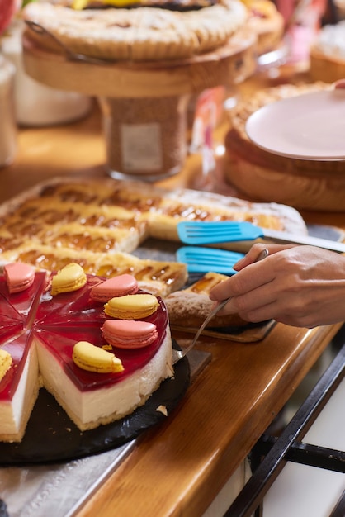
Of the yellow macaron @ (x=131, y=306) and the wooden stand @ (x=144, y=90), name the bigger one. wooden stand
Tell me the actual length of the pink macaron @ (x=129, y=333). Use cm. Just the number. 4.6
